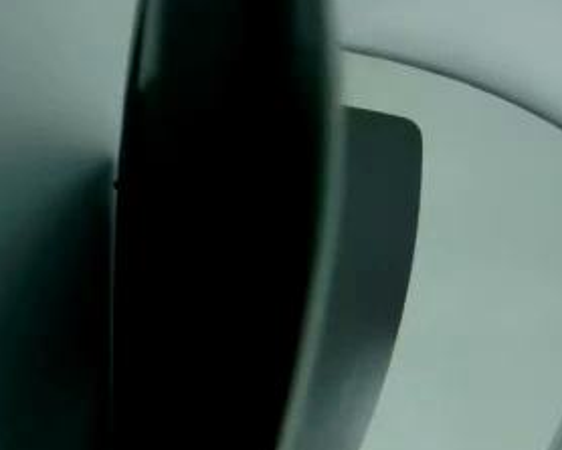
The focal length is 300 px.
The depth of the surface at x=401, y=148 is 34 cm.
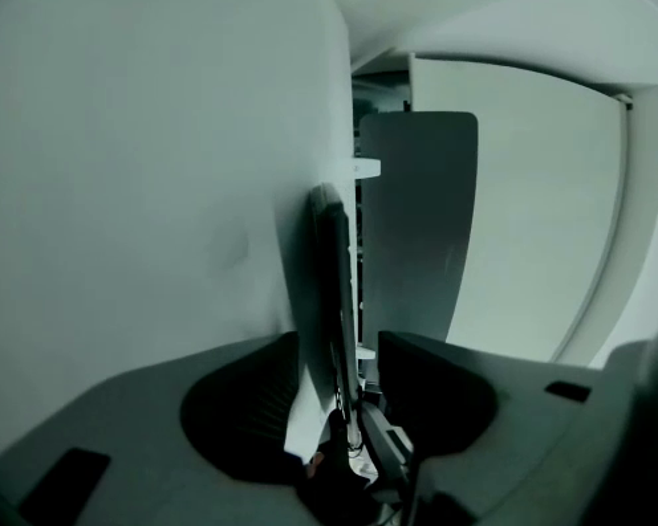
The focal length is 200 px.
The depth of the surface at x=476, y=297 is 56 cm.
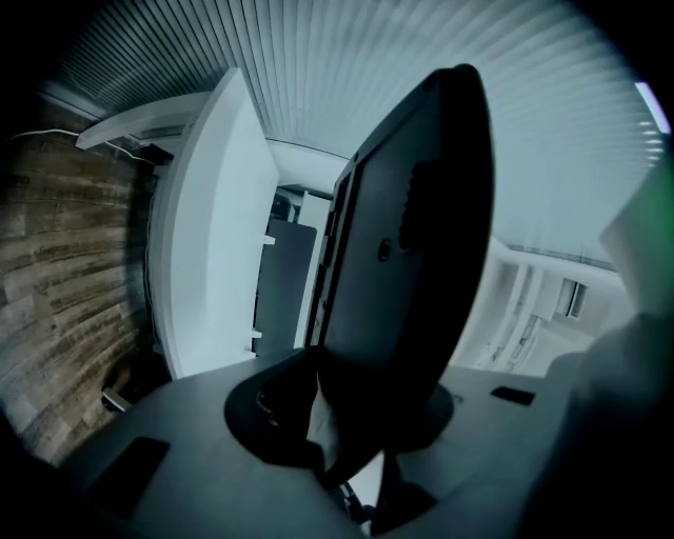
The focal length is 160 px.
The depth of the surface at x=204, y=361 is 25 cm.
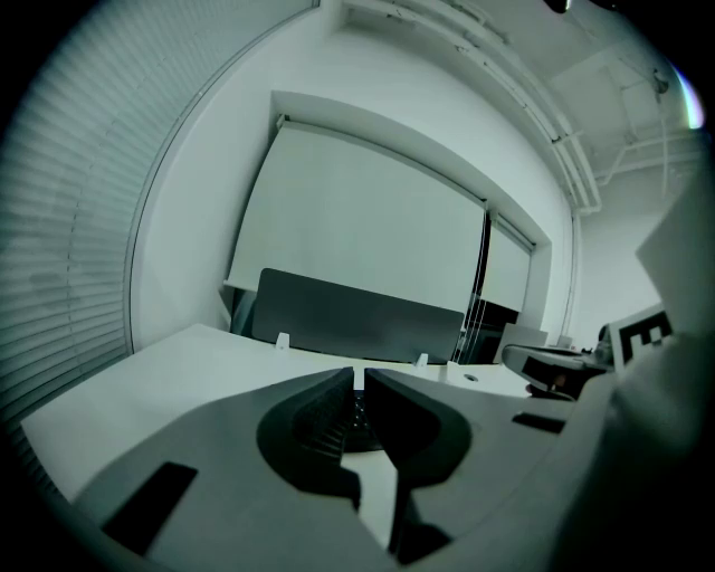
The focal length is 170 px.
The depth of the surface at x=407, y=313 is 54 cm.
